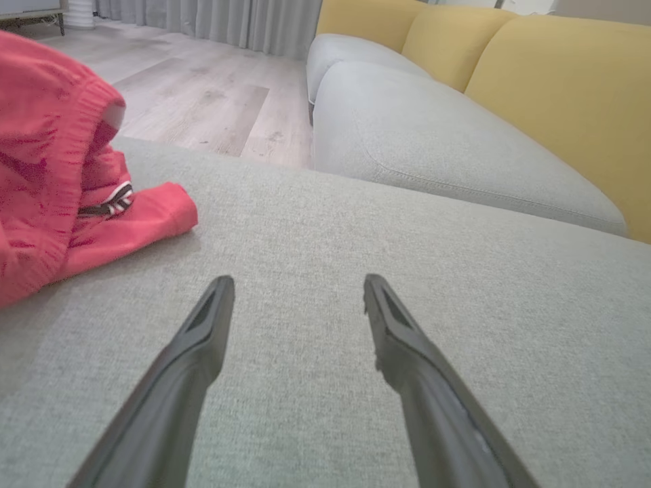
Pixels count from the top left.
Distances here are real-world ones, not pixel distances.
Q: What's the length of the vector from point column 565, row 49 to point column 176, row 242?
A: approx. 122.1 cm
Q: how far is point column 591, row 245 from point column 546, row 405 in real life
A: approx. 27.2 cm
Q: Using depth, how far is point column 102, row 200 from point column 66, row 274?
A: approx. 5.4 cm
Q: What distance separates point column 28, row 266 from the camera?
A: approx. 13.7 cm
